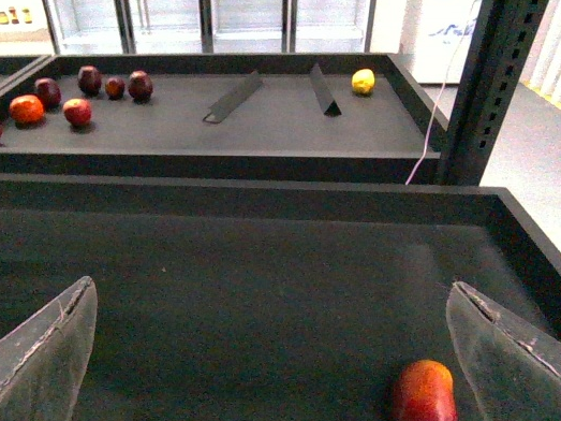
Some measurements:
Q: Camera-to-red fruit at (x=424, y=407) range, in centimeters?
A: Around 44.6cm.
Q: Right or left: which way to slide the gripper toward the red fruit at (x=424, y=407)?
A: Right.
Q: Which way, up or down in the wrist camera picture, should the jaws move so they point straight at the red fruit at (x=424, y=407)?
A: Down.
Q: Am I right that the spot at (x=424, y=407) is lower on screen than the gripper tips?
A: Yes.
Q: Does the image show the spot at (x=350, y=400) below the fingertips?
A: Yes.
